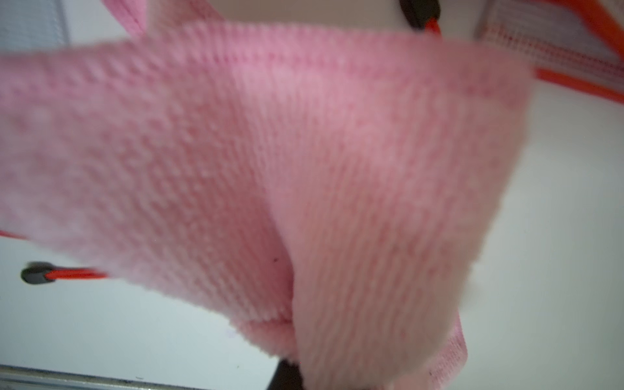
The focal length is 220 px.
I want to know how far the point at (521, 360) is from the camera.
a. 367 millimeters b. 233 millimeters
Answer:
b
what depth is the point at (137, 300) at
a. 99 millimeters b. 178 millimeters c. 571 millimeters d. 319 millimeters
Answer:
b
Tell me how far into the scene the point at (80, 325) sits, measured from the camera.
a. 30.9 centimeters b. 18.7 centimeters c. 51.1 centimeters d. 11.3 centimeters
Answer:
b
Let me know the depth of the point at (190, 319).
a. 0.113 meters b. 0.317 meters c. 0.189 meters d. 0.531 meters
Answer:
c
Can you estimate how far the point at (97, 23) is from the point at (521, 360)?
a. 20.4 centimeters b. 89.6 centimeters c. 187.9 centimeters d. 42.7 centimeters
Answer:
d
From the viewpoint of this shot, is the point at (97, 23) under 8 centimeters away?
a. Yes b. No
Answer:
b
